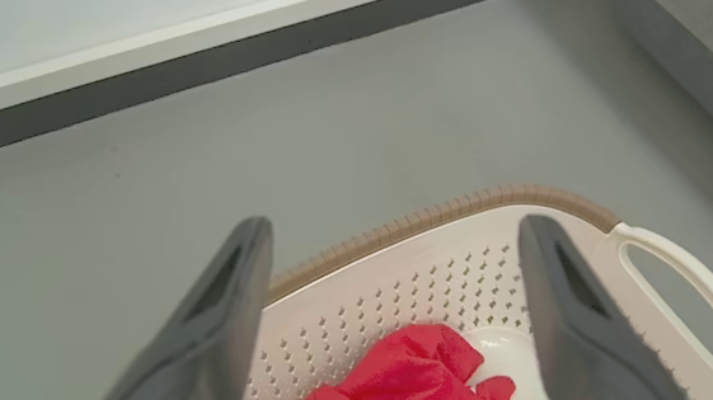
Prompt: Point (207, 161) and point (525, 365): which one is nearer to the camera?
Response: Point (525, 365).

Prompt: Measured from the camera, is point (481, 278) farther than point (539, 97)? Answer yes or no.
Response: No.

Prompt: Could you estimate how far point (259, 19) is from the camera? Measure in millimeters.
Response: 561 millimetres.

Prompt: In this image, is point (196, 196) over 900 millimetres away from the camera? Answer yes or no.
Response: No.

Prompt: how far is it point (525, 365) to point (207, 161)
Measure in millimeters.
Response: 308 millimetres.

Prompt: How much distance separates the camera from point (683, 125)? Measure in millimeters.
Response: 572 millimetres.

